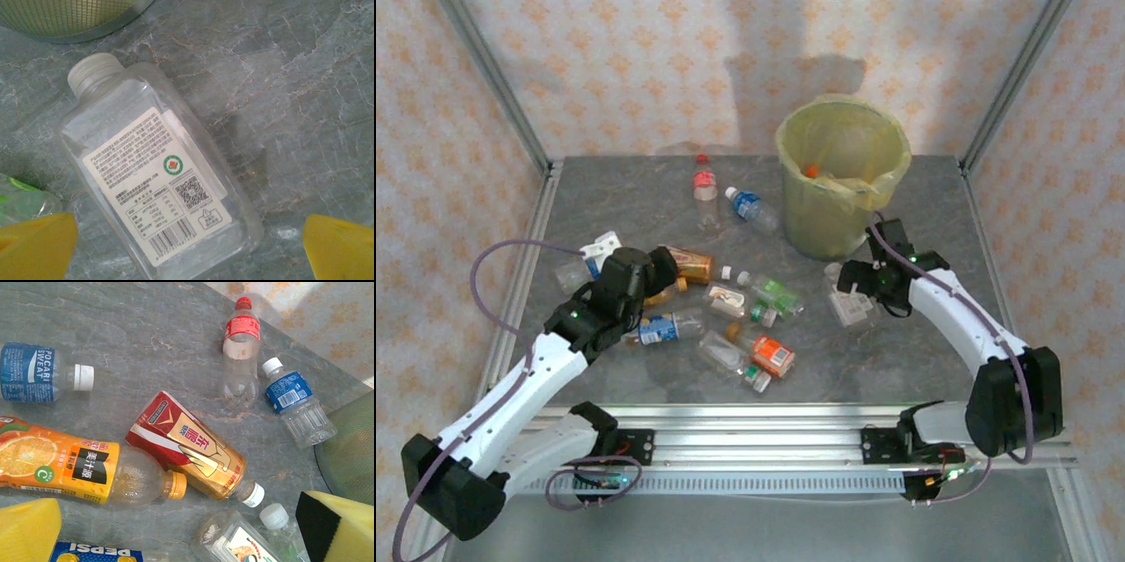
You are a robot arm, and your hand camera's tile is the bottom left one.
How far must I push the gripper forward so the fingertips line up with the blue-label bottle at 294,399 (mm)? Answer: 291mm.
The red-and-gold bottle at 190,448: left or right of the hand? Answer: Right.
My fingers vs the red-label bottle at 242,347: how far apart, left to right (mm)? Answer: 109mm right.
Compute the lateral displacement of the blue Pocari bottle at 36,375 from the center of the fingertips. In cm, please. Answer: 14cm left.
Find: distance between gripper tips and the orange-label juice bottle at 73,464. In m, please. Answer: 0.16m.
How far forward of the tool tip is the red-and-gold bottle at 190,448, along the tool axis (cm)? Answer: 15cm.
